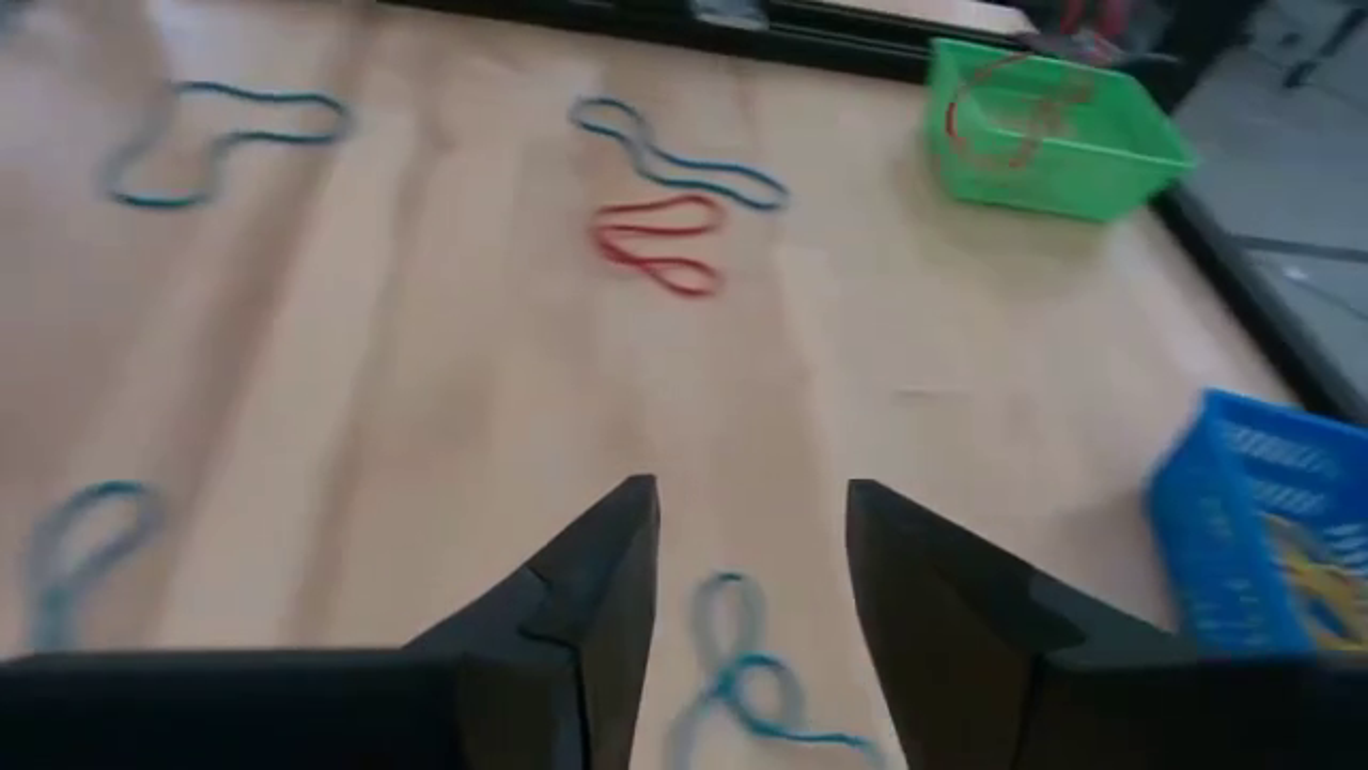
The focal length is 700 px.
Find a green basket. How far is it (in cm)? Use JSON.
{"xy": [1114, 157], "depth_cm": 41.9}
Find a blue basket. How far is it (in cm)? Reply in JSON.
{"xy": [1227, 484], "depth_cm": 26.7}
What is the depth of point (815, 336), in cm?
34.9
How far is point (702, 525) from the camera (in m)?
0.273
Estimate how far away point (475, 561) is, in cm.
24.6
